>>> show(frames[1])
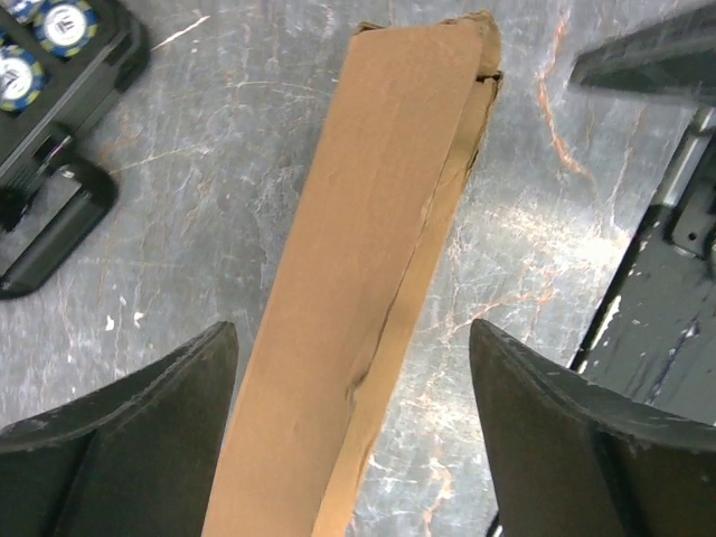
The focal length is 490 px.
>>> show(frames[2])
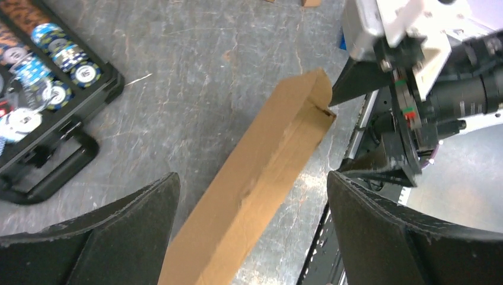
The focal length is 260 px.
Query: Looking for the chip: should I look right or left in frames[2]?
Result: Left
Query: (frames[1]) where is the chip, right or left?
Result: Left
